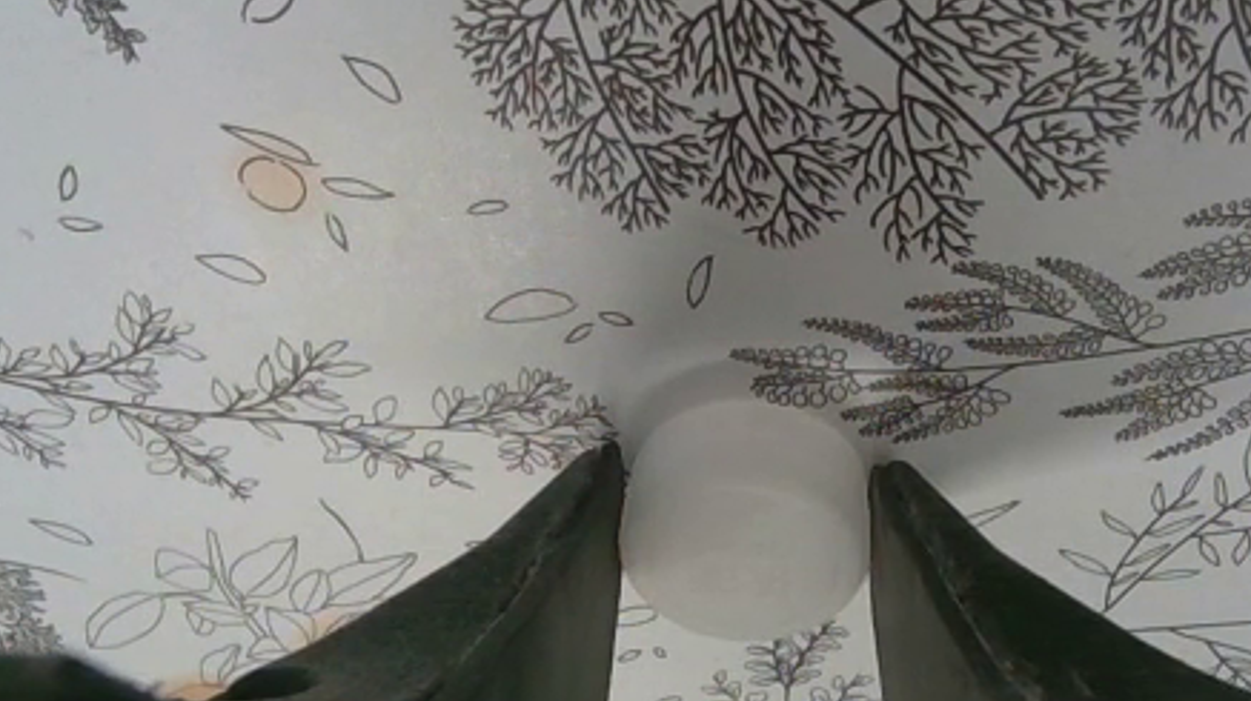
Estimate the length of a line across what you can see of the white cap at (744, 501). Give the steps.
True size ≈ 3.2 cm
Endpoints: (744, 399), (744, 639)
Apparent size = 639 − 399 = 240 px
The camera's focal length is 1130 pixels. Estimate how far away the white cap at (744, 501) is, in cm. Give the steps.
Depth = focal length × true size / apparent size = 1130 × 3.2 / 240 = 15.1 cm
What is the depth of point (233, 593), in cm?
17.1
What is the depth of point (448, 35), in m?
0.115
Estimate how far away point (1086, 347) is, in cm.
13.4
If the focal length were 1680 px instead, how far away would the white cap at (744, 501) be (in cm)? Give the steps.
Depth = focal length × true size / apparent size = 1680 × 3.2 / 240 = 22.4 cm
